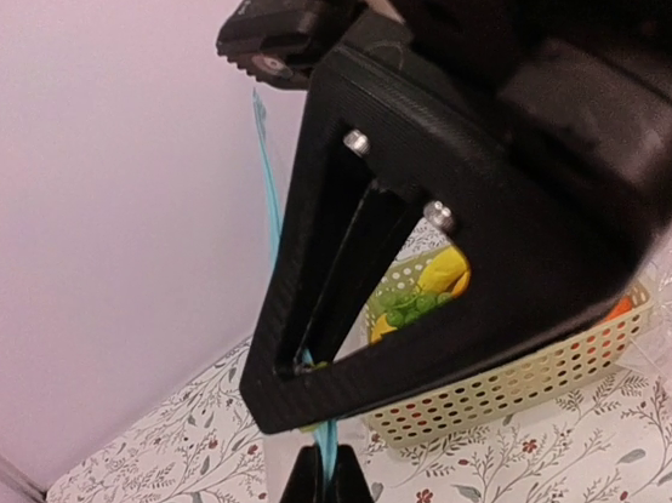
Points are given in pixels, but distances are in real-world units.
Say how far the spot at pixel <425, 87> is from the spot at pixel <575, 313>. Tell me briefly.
Estimated: 39 mm.
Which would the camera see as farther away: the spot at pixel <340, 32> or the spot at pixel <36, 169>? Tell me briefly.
Farther: the spot at pixel <36, 169>
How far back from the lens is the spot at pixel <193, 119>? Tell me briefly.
592 mm from the camera.
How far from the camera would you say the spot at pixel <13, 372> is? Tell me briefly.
531 mm or so.
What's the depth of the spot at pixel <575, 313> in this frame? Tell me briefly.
Roughly 44 mm from the viewpoint.
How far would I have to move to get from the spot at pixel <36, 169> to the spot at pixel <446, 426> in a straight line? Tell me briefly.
636 mm
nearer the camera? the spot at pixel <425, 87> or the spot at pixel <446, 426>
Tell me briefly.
The spot at pixel <425, 87> is closer to the camera.
